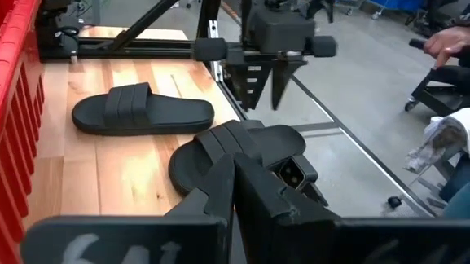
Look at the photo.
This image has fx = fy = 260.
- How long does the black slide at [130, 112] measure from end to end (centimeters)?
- around 24.3 cm
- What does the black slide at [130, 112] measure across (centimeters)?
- around 8.9 cm
